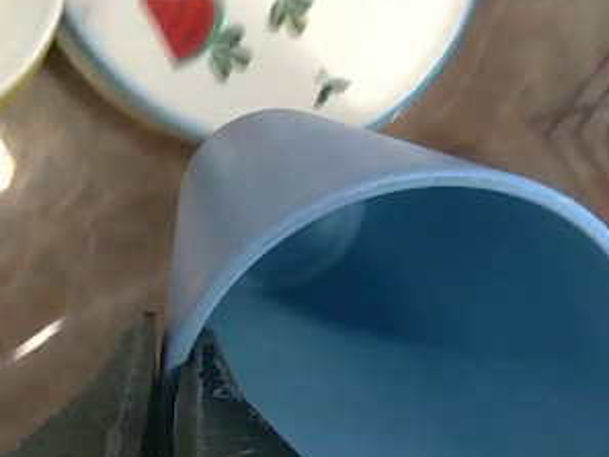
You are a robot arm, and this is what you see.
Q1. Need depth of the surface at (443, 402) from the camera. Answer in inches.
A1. 7.5 in

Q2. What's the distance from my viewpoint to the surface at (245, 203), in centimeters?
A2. 14.4 cm

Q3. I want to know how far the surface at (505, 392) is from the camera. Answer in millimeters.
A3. 180 mm

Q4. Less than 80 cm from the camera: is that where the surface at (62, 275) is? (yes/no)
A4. yes

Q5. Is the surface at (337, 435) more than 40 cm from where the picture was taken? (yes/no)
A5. no

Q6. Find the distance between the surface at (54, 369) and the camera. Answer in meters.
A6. 0.361 m

